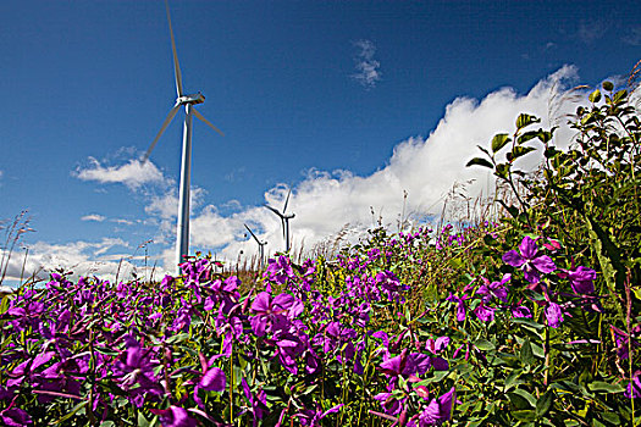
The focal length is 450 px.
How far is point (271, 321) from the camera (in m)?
0.386
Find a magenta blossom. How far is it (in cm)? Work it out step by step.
Location: (529, 260)
Edge pixels: (510, 250), (550, 272)
Size in pixels = √((550 − 510)² + (272 − 250)²) = 46 px
Physical size ≈ 4.3 cm
Distance = focal length × physical size / size in pixels = 450 × 4.3 / 46 = 42.1 cm
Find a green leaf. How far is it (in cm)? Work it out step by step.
Location: (607, 258)
Edge pixels: (590, 215), (623, 317)
Size in pixels = √((623 − 590)² + (317 − 215)²) = 107 px
Physical size ≈ 11.6 cm
Distance = focal length × physical size / size in pixels = 450 × 11.6 / 107 = 48.8 cm
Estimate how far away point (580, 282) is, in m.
0.428
